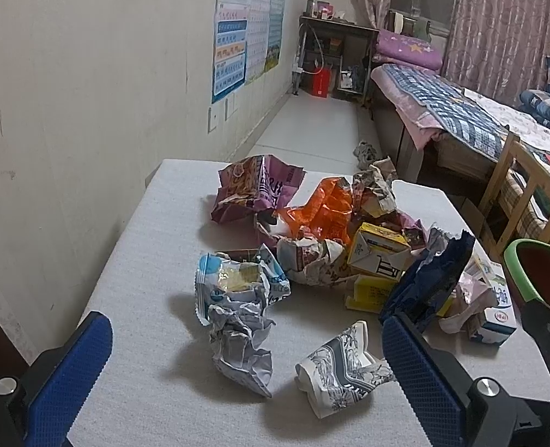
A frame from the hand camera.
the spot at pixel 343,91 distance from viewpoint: 2.851 m
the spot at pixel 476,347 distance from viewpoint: 0.316 m
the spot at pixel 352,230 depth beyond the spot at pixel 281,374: 0.153 m
